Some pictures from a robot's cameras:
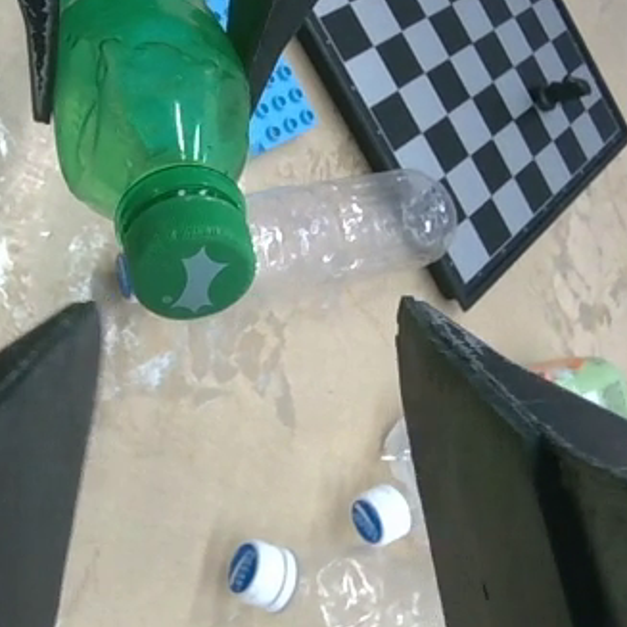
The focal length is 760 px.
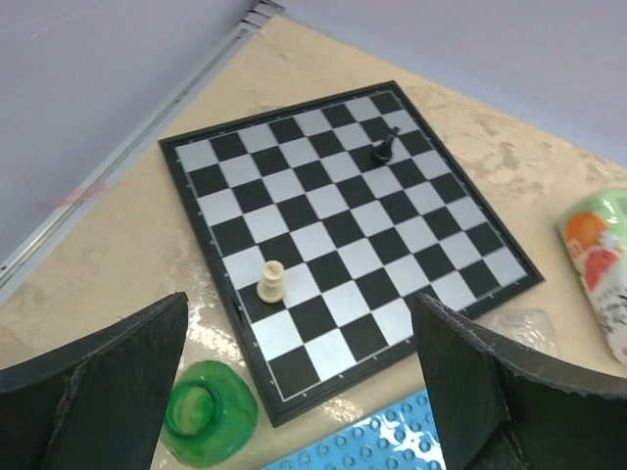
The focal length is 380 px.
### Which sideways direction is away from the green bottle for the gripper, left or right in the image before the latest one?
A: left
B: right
B

